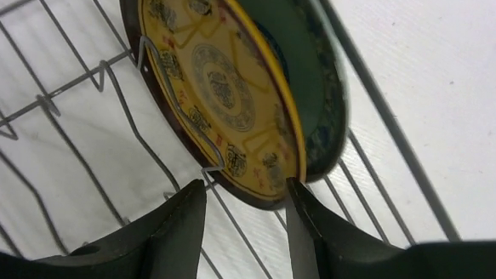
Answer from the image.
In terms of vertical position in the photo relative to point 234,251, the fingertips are further up.
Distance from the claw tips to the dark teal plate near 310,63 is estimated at 6.0 centimeters.
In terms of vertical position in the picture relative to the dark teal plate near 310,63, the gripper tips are further down.
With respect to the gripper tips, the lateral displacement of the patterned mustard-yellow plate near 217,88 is 1.6 centimeters left.
